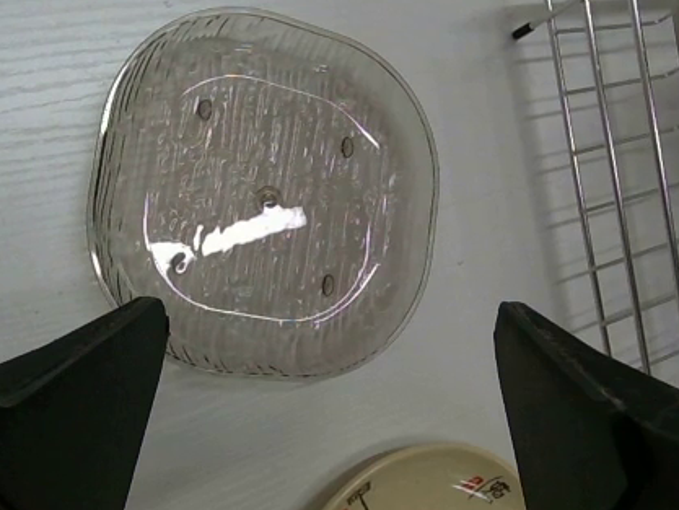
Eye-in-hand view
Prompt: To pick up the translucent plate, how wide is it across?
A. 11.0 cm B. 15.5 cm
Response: B

